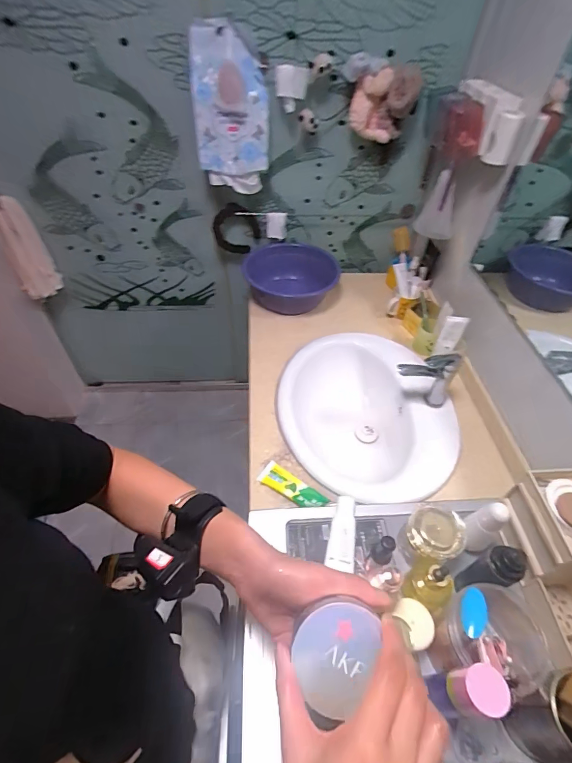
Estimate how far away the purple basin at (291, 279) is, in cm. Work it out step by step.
Endpoints: (243, 272), (341, 272)
True size ≈ 33.9 cm
Size in pixels = 341 − 243 = 98 px
Focal length ≈ 370 px
Depth = focal length × true size ÷ size in pixels = 370 × 33.9 ÷ 98 = 128.0 cm
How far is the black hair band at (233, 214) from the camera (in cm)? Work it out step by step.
Endpoints: (236, 203), (236, 254)
True size ≈ 17.9 cm
Size in pixels = 254 − 203 = 51 px
Depth = focal length × true size ÷ size in pixels = 370 × 17.9 ÷ 51 = 129.9 cm
